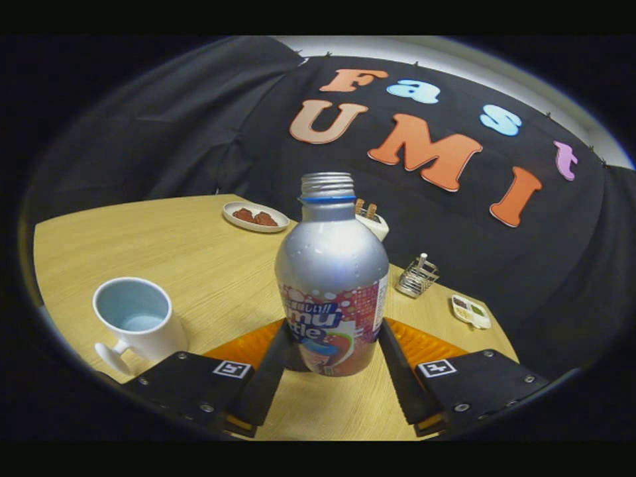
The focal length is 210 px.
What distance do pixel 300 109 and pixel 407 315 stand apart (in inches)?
40.37

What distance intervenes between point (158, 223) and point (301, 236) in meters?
0.48

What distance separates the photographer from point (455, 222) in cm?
65.9

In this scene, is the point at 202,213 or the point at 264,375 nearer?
the point at 264,375

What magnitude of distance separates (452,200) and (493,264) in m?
0.33

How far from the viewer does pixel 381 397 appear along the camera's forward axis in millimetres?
205

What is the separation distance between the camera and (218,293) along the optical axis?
0.31 m

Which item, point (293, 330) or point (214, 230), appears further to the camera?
point (214, 230)

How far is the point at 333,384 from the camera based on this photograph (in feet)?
0.71

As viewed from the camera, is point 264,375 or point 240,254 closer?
point 264,375

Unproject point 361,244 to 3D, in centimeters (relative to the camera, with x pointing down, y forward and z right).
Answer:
(0.4, 10.9, 2.2)

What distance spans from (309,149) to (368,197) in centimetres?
34.8

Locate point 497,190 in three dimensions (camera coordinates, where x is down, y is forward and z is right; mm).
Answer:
(-212, 561, 662)

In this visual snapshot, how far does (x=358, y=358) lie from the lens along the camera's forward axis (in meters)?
0.13

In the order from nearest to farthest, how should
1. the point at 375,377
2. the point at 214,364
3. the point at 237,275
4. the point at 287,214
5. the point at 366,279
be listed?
the point at 214,364 < the point at 366,279 < the point at 375,377 < the point at 237,275 < the point at 287,214

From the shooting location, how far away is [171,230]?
16.26 inches

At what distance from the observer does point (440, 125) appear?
23.66 inches

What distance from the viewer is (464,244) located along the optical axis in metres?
0.66

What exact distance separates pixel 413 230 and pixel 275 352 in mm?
740

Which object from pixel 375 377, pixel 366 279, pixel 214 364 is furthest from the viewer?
pixel 375 377

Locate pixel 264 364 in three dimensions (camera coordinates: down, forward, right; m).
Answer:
(0.070, 0.085, -0.027)

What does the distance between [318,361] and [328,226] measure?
0.353 ft

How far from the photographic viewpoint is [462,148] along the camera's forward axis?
58.9 cm
